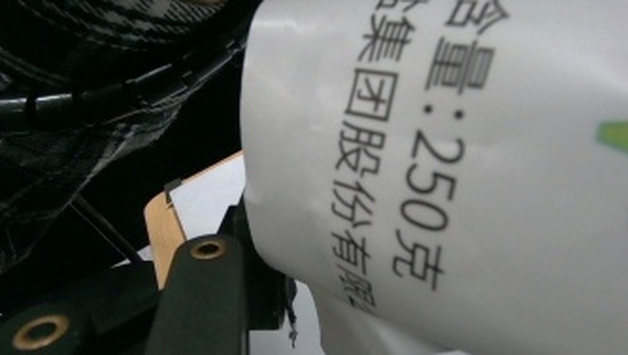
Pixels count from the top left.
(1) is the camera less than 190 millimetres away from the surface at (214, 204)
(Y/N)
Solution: N
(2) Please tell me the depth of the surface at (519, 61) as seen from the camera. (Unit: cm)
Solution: 4.7 centimetres
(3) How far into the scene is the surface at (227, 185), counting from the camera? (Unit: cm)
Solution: 40.5 centimetres
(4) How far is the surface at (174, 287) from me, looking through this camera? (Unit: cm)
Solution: 7.2 centimetres
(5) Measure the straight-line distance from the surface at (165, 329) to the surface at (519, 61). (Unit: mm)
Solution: 62 millimetres
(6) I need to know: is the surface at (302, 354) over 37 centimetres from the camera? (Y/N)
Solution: N
